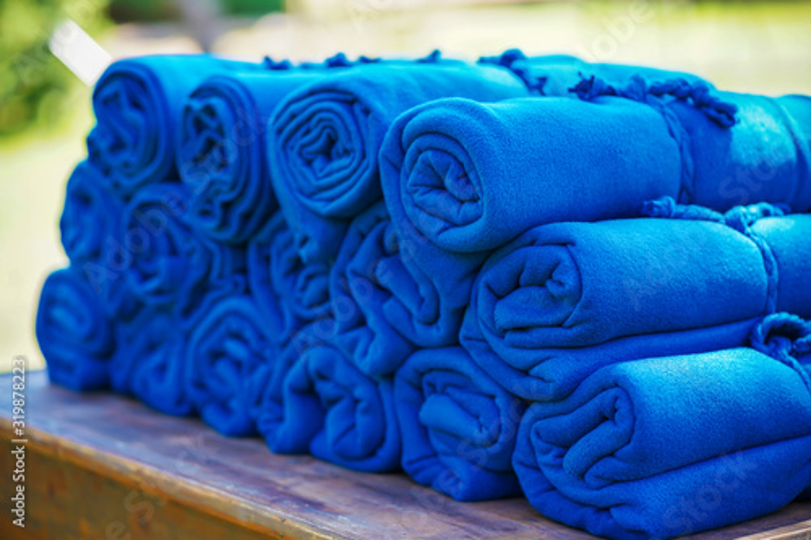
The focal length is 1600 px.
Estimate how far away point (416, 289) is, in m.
1.351
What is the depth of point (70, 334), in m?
1.722
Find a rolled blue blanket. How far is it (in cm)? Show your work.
Pixel: (356, 133)
Opposite edges: (281, 198), (463, 62)
Apparent size = sqrt((463 - 281)^2 + (198 - 62)^2) = 227 px
Real size: about 20.0 cm
Distance = focal length * real size / apparent size = 1600 * 20.0 / 227 = 141.0 cm
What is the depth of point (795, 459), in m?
1.296
